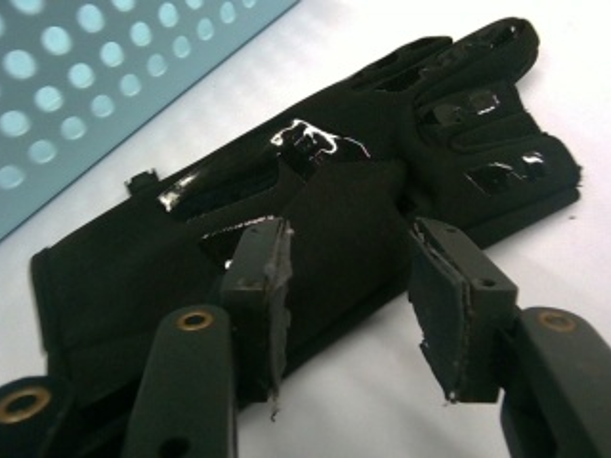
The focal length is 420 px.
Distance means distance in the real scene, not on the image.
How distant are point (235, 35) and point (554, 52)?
0.493 ft

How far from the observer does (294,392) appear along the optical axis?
0.409ft

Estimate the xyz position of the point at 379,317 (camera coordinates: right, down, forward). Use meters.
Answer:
(0.023, 0.027, 0.127)

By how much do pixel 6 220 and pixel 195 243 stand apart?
9.3 cm

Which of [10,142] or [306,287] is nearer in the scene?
[306,287]

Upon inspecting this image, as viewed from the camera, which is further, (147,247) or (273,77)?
(273,77)

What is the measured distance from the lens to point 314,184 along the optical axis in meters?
0.13

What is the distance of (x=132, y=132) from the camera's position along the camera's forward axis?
0.19 metres

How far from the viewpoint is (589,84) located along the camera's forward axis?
0.555ft

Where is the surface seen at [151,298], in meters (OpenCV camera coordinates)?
(-0.043, 0.020, 0.118)

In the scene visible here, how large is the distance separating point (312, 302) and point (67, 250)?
0.292 feet

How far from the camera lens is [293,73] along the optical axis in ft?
0.65

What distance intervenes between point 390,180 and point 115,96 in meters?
0.12

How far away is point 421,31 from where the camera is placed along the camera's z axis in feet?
0.67

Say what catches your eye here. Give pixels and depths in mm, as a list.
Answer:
- basket (6, 115): 149 mm

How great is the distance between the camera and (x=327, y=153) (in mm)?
149

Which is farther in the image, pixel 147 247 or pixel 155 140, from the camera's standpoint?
pixel 155 140

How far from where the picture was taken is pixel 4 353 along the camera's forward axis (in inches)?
5.71
